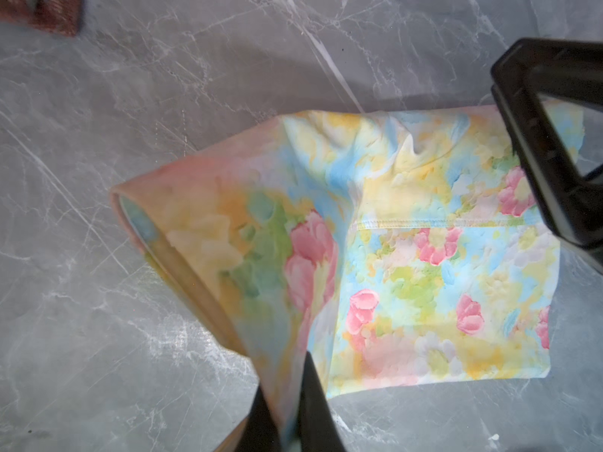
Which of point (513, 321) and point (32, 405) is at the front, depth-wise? Point (32, 405)
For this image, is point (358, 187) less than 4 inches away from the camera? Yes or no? No
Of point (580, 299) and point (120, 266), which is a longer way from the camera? Point (580, 299)
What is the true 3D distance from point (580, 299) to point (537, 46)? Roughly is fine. Approx. 12 inches
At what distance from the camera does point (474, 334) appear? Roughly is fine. Approx. 9 inches
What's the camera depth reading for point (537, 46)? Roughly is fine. Approx. 4 inches
